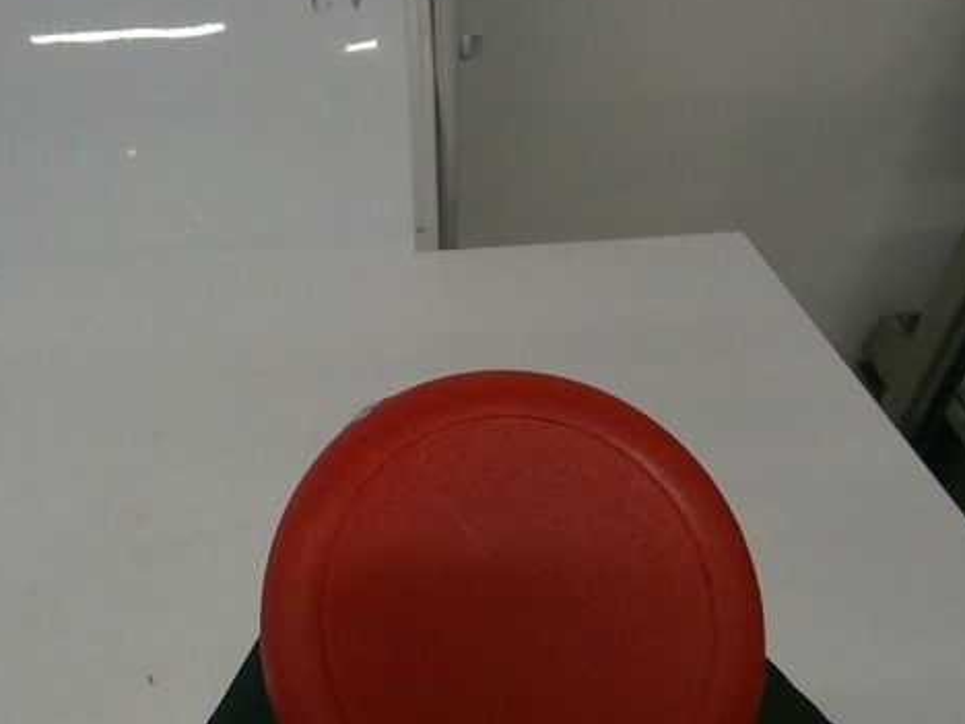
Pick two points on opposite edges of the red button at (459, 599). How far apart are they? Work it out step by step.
Actual size ≈ 3.9 cm
Opposite edges: (262, 599), (761, 599)
Apparent size = 761 - 262 = 499 px
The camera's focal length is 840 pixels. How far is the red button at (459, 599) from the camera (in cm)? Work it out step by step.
Depth = focal length · actual size / apparent size = 840 · 3.9 / 499 = 6.6 cm
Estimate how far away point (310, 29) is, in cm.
61.0
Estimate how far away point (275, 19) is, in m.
0.60
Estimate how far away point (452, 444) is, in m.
0.07
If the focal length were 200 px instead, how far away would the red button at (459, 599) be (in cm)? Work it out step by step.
Depth = focal length · actual size / apparent size = 200 · 3.9 / 499 = 1.6 cm
